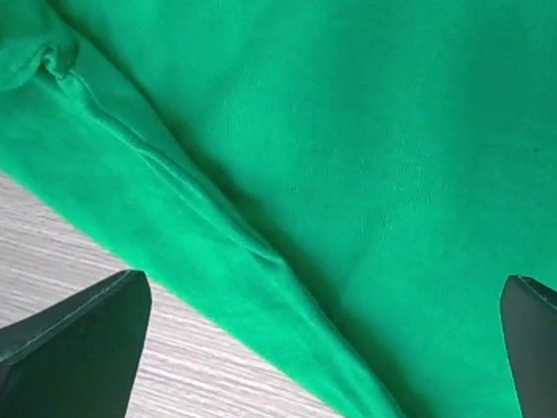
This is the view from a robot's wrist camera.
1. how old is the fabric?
can't tell from a photo
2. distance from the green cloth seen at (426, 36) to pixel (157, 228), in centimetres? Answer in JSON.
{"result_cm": 13.1}
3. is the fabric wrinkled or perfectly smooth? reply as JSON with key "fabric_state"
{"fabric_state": "wrinkled"}
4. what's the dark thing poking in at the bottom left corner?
a gripper finger
